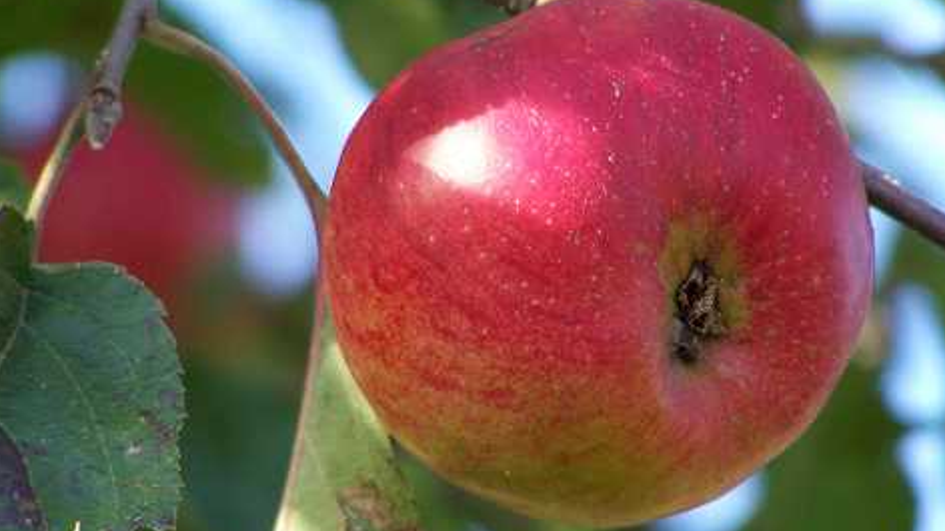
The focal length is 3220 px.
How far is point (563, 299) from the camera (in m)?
0.411
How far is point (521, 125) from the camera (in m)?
0.419
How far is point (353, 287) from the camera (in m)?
0.430
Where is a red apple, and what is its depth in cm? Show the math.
Position in the image: (601, 257)
Edge pixels: (345, 349), (853, 165)
Span in the image = sqrt((853 - 345)**2 + (349 - 165)**2) = 540 px
True span ~ 7.1 cm
Depth = focal length * true span / span in the image = 3220 * 7.1 / 540 = 42.3 cm
